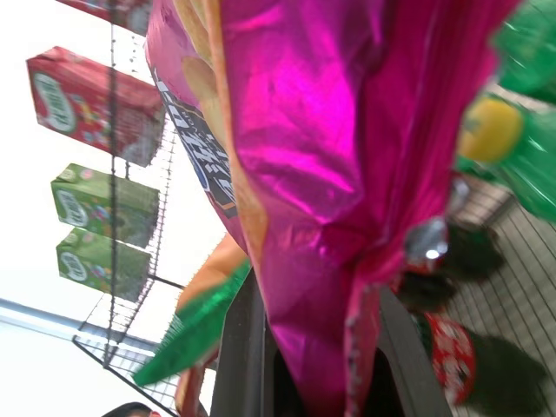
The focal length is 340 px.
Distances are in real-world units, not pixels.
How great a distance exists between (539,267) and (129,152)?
423 mm

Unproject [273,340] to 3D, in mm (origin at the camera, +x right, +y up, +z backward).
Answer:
(0, -24, -62)

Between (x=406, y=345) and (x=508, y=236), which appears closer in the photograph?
(x=406, y=345)

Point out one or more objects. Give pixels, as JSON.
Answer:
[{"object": "pink foil", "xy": [347, 174]}]

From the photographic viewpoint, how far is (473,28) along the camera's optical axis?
44 millimetres

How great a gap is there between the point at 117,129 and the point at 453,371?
37.2 cm

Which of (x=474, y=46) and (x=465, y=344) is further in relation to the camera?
(x=465, y=344)

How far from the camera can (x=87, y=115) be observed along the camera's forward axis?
34.4cm

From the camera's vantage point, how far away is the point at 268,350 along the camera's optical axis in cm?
6.0

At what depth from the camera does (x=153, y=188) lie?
46.7 centimetres

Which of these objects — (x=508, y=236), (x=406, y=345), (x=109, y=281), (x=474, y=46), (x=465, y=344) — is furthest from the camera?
(x=109, y=281)

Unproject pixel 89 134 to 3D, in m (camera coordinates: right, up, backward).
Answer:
(-0.195, 0.078, -0.361)

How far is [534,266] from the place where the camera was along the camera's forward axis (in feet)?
1.025

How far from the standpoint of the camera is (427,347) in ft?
0.809

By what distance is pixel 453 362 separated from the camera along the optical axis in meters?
0.248

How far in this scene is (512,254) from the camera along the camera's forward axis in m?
0.345

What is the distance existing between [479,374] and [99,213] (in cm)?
43.2

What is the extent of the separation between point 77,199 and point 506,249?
48.3cm
